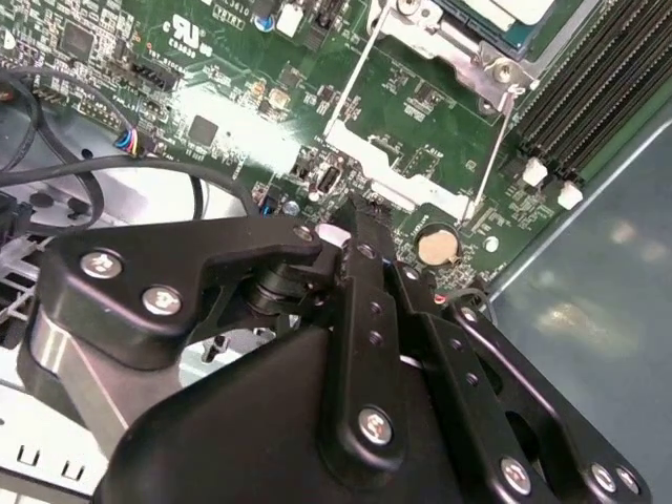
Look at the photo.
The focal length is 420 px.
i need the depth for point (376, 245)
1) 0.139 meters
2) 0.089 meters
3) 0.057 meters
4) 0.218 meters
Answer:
1) 0.139 meters
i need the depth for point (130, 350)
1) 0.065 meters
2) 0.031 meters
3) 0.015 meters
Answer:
1) 0.065 meters
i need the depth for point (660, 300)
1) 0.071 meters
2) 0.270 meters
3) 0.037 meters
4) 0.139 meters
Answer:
4) 0.139 meters
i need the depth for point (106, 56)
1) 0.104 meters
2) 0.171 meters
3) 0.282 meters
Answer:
2) 0.171 meters
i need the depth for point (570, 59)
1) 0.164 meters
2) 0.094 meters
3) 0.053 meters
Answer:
1) 0.164 meters
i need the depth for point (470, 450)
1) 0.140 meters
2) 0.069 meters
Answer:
2) 0.069 meters
